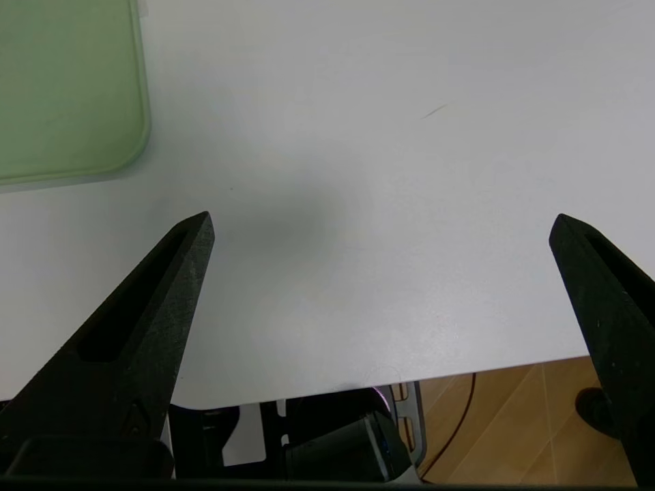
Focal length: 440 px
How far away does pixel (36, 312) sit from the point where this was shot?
30.6 cm
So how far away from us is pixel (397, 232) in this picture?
31.5 cm
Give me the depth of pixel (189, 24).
31.4 cm
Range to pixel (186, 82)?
31.3 cm
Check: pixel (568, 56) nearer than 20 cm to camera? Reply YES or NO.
NO
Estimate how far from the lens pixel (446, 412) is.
121.6 cm
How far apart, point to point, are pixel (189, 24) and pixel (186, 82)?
4.1 cm
